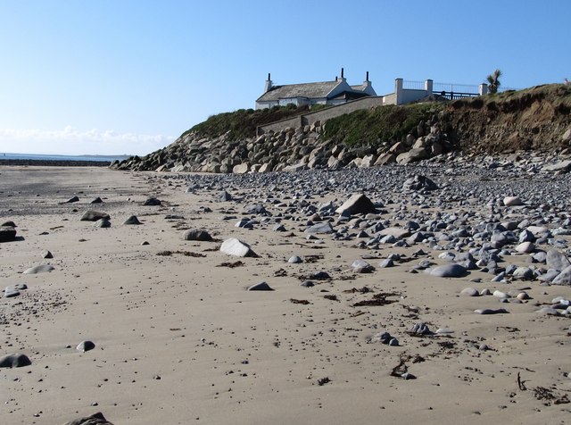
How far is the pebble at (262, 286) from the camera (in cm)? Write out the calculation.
Endpoints: (247, 289), (273, 289)
Physical size ≈ 24.6 cm
Size in the image = 273 - 247 = 26 px
Focal length ≈ 600 px
Distance = focal length * physical size / size in the image = 600 * 24.6 / 26 = 567.7 cm
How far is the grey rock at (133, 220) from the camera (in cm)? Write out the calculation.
Endpoints: (123, 223), (141, 223)
Physical size ≈ 32.1 cm
Size in the image = 141 - 123 = 18 px
Distance = focal length * physical size / size in the image = 600 * 32.1 / 18 = 1070.0 cm
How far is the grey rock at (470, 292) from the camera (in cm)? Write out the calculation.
Endpoints: (460, 291), (479, 293)
Physical size ≈ 17.0 cm
Size in the image = sqrt((479 - 460)^2 + (293 - 291)^2) = 19 px
Distance = focal length * physical size / size in the image = 600 * 17.0 / 19 = 536.8 cm
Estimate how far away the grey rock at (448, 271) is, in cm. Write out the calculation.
Endpoints: (429, 273), (468, 273)
Physical size ≈ 38.9 cm
Size in the image = 468 - 429 = 39 px
Distance = focal length * physical size / size in the image = 600 * 38.9 / 39 = 598.5 cm
